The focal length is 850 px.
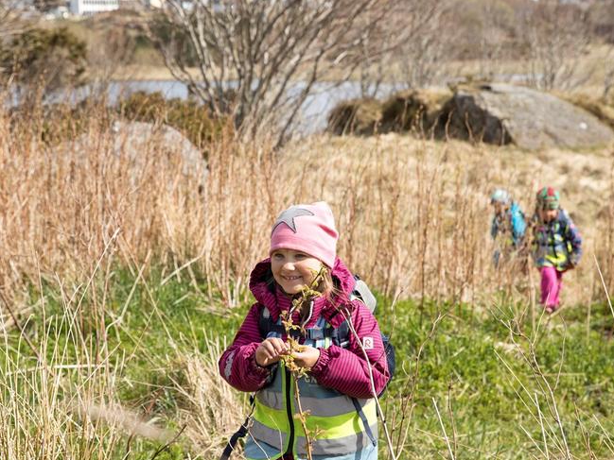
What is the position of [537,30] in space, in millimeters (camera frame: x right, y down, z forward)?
(6528, -5649, 24307)

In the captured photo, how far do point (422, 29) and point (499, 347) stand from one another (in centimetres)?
1511

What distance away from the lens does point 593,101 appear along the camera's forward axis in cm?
1755

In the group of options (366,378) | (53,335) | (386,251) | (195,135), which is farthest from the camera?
(195,135)

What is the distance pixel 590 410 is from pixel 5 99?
4124mm

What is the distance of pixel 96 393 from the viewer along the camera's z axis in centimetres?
298

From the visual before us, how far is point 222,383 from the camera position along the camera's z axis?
326 cm

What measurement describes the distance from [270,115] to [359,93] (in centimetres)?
1623

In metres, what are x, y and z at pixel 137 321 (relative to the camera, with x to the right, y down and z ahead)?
(-0.85, 0.46, 4.29)

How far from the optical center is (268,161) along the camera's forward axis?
204 inches

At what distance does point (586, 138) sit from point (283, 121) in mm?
8779

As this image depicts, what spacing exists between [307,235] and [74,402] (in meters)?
1.05

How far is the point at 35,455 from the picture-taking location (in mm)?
2136

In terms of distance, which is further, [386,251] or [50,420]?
[386,251]

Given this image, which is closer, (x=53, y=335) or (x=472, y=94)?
(x=53, y=335)

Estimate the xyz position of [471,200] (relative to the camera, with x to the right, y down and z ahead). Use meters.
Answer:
(0.95, -0.17, 4.95)

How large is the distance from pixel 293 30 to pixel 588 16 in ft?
64.6

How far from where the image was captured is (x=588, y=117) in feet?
54.4

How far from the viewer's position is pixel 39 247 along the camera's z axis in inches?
178

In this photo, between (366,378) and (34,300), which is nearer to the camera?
(366,378)

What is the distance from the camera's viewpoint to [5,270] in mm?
4374

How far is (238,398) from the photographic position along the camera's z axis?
3316 mm

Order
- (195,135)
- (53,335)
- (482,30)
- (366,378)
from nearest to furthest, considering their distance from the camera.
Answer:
(366,378) < (53,335) < (195,135) < (482,30)
